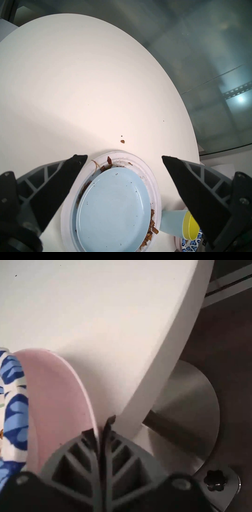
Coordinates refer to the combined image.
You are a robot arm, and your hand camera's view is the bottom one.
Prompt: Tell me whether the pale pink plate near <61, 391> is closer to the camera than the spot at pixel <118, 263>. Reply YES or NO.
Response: YES

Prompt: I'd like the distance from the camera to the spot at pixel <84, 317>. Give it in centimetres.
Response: About 19.3 cm

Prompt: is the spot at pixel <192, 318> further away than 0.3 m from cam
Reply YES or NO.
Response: NO

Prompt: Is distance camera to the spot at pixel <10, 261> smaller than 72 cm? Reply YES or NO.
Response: YES

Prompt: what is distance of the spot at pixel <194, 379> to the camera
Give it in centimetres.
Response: About 91.9 cm

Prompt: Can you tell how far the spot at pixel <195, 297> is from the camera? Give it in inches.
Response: About 5.8 in

